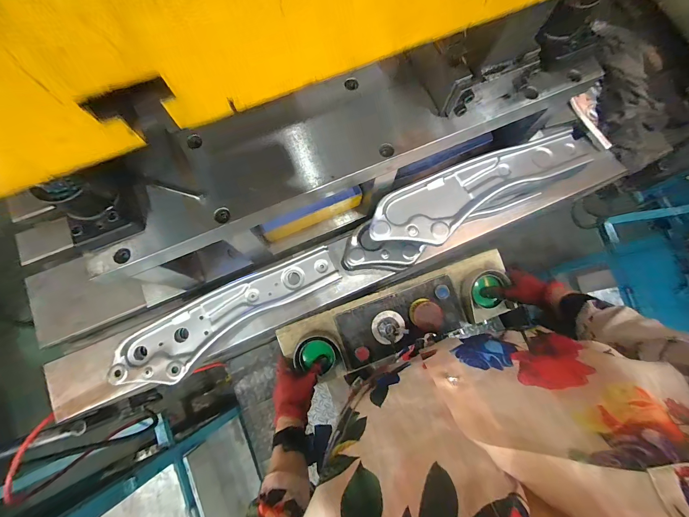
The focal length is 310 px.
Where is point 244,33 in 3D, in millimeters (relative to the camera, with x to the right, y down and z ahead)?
(-48, -109, 148)

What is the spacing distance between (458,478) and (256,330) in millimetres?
498

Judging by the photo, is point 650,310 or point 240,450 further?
point 240,450

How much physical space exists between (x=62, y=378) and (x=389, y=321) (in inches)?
24.68

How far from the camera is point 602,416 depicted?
0.195m

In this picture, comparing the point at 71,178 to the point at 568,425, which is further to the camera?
the point at 71,178

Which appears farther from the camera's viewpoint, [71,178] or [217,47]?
[71,178]

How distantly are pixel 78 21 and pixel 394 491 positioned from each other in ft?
0.996

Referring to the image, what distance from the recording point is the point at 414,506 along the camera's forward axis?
19.8 centimetres

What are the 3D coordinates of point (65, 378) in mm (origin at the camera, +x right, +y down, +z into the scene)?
(-518, 224, 568)

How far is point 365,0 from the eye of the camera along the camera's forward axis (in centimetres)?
15.9

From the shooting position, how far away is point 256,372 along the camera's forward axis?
134.4 cm

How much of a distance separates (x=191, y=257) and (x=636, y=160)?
3.281 feet

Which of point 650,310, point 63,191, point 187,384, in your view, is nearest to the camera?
point 63,191

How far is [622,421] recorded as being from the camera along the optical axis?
0.188 m

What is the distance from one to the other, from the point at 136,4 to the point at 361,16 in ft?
0.352

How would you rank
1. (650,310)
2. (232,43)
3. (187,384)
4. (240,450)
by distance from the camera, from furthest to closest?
1. (187,384)
2. (240,450)
3. (650,310)
4. (232,43)

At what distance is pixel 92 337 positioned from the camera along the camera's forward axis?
61.9 cm

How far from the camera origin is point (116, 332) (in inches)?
25.25

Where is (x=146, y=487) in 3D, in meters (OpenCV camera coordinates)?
(-0.521, 0.606, 0.806)

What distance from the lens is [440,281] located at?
64.3cm

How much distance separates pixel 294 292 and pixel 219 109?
1.404 ft

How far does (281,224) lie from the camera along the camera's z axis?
0.578m
